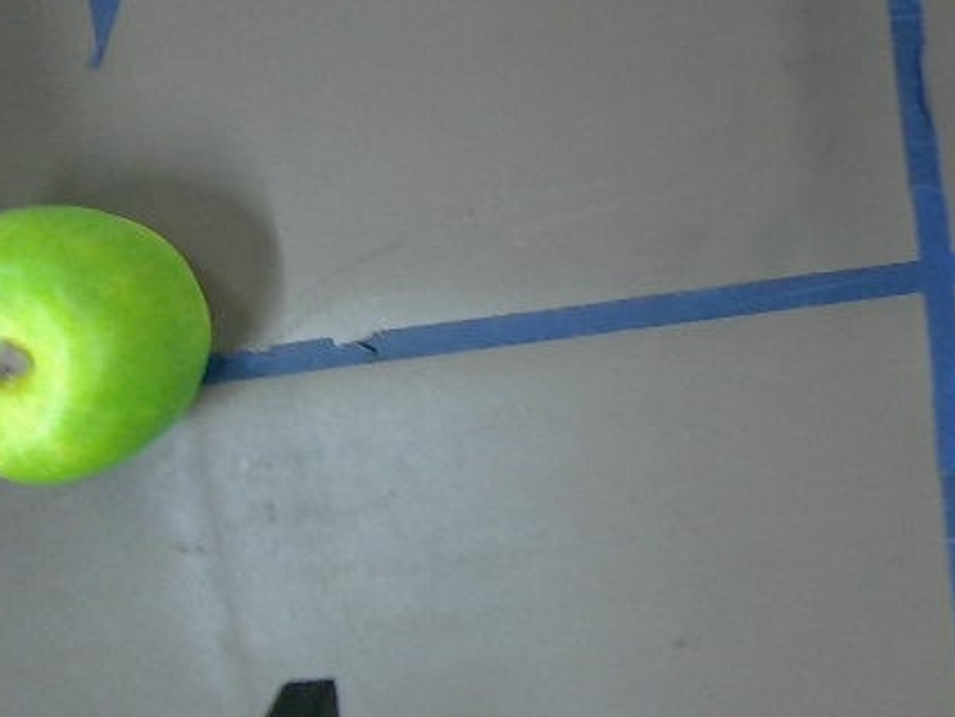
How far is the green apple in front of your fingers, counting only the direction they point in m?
0.125 meters
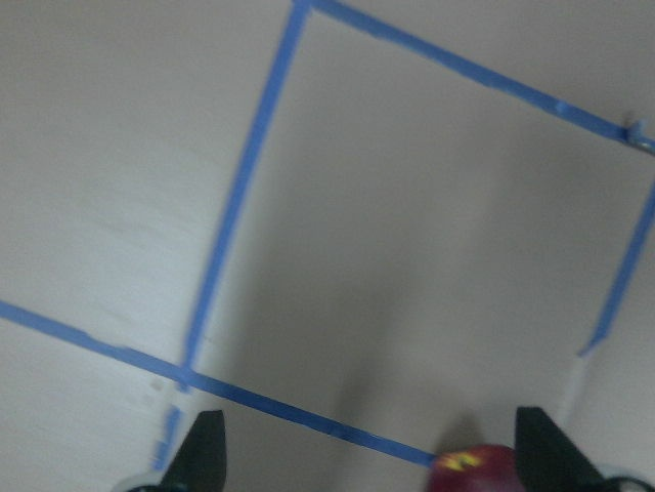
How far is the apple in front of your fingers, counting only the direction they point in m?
0.142 meters
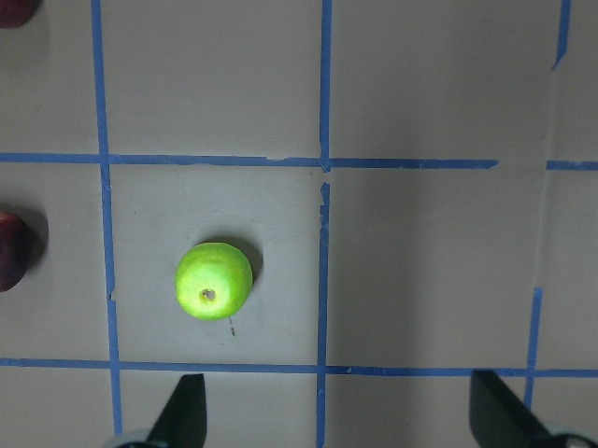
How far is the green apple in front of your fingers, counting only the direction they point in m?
0.259 meters
